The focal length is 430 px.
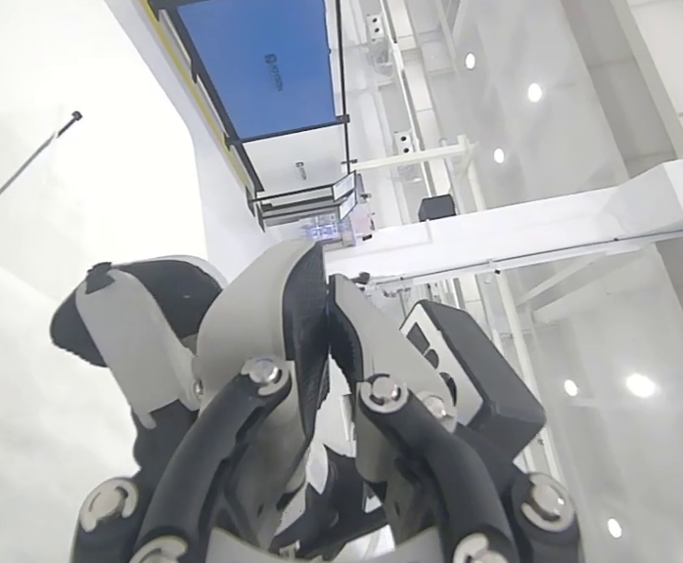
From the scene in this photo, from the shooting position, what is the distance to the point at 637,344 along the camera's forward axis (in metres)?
3.913

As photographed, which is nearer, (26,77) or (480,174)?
(26,77)

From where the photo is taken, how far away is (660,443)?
380.3 centimetres

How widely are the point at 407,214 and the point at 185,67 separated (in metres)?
3.315

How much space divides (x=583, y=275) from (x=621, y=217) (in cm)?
101.8

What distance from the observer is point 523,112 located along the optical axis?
4377 mm

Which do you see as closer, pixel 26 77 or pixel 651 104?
pixel 26 77

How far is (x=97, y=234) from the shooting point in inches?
12.80

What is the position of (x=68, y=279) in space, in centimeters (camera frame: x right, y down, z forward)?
(-18.5, -0.2, 28.4)

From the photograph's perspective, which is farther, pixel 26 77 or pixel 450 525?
pixel 26 77

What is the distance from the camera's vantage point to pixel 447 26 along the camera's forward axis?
497.5 centimetres

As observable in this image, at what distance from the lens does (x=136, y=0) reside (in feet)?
5.128

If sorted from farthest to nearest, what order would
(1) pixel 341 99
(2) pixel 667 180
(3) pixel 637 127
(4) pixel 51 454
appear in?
(3) pixel 637 127
(2) pixel 667 180
(1) pixel 341 99
(4) pixel 51 454

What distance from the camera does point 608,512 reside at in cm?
438.3

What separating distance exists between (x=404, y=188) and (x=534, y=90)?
1.570 meters

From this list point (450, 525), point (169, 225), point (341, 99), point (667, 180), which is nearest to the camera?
point (450, 525)

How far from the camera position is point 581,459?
15.118ft

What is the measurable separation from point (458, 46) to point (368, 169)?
177.1cm

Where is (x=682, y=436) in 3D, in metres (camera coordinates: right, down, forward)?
(2.657, 1.191, 3.627)

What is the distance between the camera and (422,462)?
0.078 metres

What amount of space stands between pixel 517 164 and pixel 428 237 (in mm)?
1678

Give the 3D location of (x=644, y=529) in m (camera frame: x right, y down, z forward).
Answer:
(2.607, 2.123, 4.042)

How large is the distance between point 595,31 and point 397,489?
4792mm
